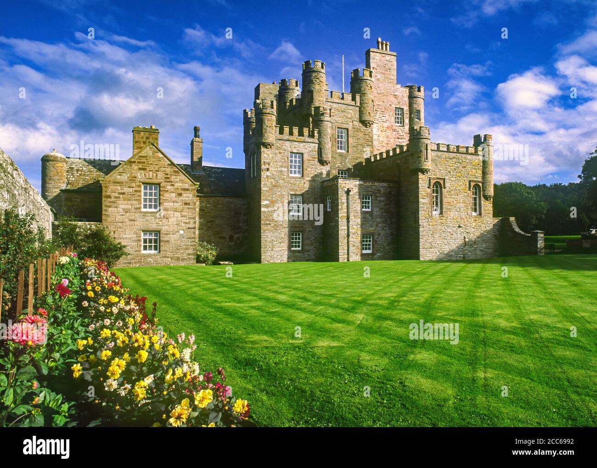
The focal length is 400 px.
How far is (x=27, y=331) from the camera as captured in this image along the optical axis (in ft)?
16.3

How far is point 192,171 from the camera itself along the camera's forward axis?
3766cm

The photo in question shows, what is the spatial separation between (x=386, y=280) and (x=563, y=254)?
26.3 m

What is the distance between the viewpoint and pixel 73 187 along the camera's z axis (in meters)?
31.5

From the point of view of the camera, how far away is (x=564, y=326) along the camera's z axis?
909cm

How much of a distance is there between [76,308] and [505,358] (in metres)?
8.75

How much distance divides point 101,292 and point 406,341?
23.2ft

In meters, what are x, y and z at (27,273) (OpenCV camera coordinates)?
(-5.42, 0.78, 8.06)

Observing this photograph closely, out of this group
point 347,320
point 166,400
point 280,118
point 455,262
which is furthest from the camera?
point 280,118

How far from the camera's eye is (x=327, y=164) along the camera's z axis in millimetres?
35312

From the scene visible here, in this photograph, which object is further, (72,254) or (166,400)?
(72,254)

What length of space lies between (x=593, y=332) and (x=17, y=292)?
442 inches

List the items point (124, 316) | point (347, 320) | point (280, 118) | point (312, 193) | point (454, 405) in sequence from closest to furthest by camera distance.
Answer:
point (454, 405)
point (124, 316)
point (347, 320)
point (312, 193)
point (280, 118)

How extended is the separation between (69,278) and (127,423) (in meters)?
7.27

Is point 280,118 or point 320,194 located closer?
point 320,194

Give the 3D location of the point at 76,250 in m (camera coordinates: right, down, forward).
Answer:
(-12.83, 0.98, 23.30)

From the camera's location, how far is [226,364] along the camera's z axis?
291 inches

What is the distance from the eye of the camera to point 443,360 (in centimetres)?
732

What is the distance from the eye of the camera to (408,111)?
4359 centimetres

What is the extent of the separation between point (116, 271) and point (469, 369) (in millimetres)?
21739

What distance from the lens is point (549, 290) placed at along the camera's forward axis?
540 inches

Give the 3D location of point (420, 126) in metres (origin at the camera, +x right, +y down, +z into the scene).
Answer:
(9.88, -8.63, 32.47)
